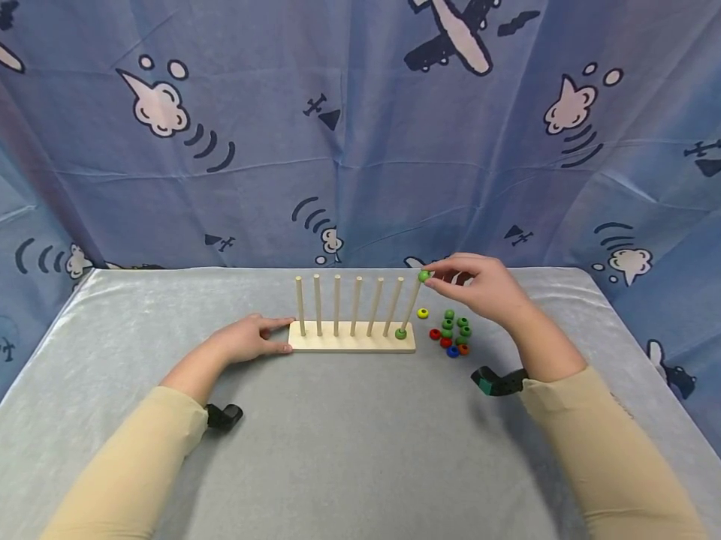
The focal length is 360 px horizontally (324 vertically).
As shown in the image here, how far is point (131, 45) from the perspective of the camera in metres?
0.415

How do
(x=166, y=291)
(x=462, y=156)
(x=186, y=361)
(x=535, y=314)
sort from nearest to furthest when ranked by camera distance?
(x=535, y=314), (x=186, y=361), (x=462, y=156), (x=166, y=291)

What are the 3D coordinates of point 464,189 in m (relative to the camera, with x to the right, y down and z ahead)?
(0.178, -0.153, 0.625)

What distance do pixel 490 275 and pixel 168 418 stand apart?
39.4 cm

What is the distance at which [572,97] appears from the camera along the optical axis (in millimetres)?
535

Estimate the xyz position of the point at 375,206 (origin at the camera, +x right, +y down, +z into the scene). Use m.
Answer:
(0.025, -0.123, 0.625)

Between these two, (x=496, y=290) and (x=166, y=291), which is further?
(x=166, y=291)

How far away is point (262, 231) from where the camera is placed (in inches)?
25.83

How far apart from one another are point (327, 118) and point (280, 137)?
0.080m

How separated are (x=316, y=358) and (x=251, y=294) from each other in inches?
7.50

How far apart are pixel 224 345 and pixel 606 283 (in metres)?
0.735

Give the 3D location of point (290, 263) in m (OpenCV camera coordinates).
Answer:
(-0.143, -0.015, 0.718)

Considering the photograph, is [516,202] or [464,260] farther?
[516,202]

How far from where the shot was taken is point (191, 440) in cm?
40.4

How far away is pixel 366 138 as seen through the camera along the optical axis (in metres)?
0.526

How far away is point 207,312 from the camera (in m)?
0.629

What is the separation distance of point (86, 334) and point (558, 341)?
0.691 meters

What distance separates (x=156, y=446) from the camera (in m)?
0.339

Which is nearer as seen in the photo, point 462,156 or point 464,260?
point 464,260

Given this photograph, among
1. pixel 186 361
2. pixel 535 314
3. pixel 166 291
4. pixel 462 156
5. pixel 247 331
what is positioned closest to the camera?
pixel 535 314

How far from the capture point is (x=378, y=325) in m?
0.603

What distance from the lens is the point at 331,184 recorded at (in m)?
0.603

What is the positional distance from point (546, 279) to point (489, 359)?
261 mm
